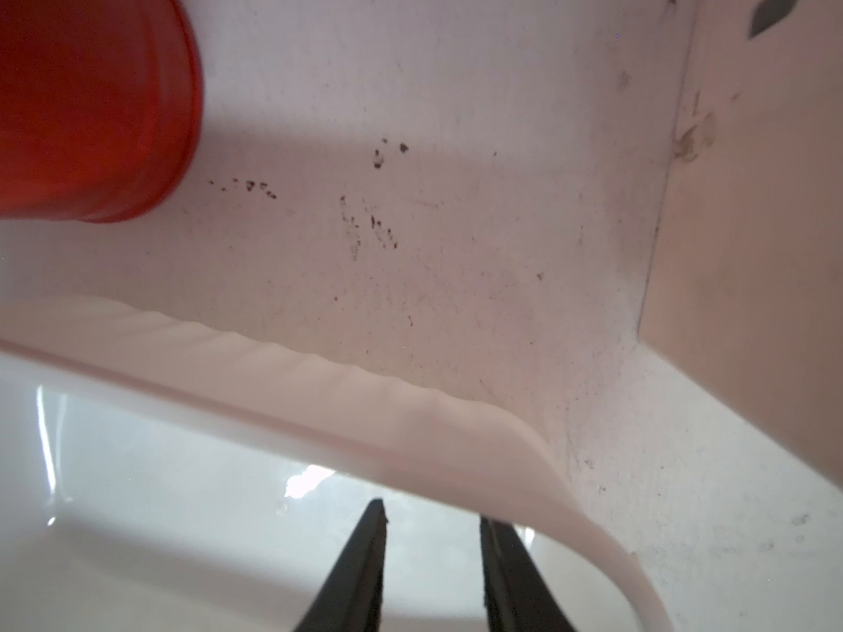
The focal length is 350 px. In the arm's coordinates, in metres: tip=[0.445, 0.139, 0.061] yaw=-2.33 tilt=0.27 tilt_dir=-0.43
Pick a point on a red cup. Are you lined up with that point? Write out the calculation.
Red cup: pixel (75, 90)
Where the gripper would land: (449, 422)
Gap right in the image ≈ -0.096 m
Gap up in the image ≈ 0.102 m
Image right, in the arm's axes = (cos(yaw), sin(yaw)) = (cos(-2.33), sin(-2.33)) = (-0.688, -0.725)
Image up, in the arm's axes = (-sin(yaw), cos(yaw)) = (0.725, -0.688)
Move = gap right · image right + gap up · image up = -0.096 · (-0.688, -0.725) + 0.102 · (0.725, -0.688) = (0.140, -0.001) m
Goal = tip + move = (0.445, 0.139) + (0.140, -0.001) = (0.585, 0.138) m
Length of the move = √(0.140² + (-0.001)²) = 0.140 m
Lined up (within 0.02 m)? 0.140 ≥ 0.02, so no
